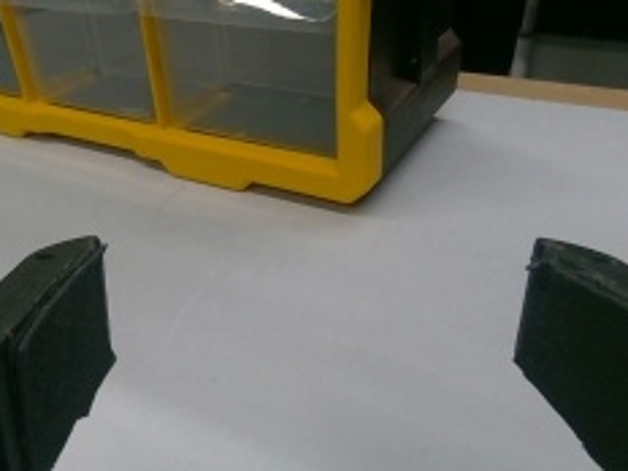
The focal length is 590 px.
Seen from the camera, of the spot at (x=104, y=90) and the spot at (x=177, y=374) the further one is the spot at (x=104, y=90).
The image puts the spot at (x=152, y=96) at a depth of 33.8 cm.
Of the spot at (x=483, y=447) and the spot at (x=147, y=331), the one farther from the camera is the spot at (x=147, y=331).
